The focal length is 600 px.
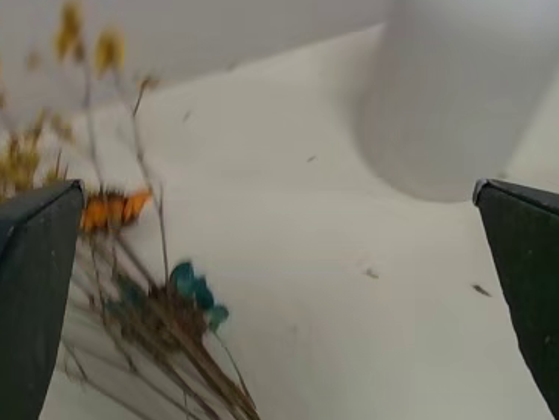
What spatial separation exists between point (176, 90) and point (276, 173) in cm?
8.3

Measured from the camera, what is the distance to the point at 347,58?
1.219ft

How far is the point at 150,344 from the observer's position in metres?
0.238

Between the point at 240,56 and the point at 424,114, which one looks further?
the point at 240,56

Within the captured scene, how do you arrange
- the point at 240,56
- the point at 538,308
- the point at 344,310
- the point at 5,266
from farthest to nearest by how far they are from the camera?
1. the point at 240,56
2. the point at 344,310
3. the point at 538,308
4. the point at 5,266

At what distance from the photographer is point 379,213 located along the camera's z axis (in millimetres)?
298

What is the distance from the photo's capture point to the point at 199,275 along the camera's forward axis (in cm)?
26.3

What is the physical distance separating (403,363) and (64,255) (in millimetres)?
185

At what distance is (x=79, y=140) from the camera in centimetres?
30.2

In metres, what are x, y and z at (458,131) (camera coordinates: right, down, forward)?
(0.076, -0.034, 0.262)

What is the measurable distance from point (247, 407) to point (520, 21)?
17.4 cm

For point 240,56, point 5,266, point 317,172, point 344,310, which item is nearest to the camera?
point 5,266

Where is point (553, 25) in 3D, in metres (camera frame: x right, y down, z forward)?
(0.100, -0.068, 0.222)

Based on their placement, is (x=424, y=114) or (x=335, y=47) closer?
(x=424, y=114)

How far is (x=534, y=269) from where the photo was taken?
0.305 feet

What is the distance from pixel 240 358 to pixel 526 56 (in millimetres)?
160

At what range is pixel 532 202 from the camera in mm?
94

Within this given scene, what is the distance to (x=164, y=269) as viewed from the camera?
26.2 centimetres

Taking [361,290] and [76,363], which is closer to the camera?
[76,363]

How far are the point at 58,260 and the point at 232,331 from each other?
0.166 metres

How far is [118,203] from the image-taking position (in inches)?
10.39

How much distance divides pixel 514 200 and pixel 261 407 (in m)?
0.159

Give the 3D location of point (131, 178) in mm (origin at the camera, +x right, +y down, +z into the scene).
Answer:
(-73, -16, 291)
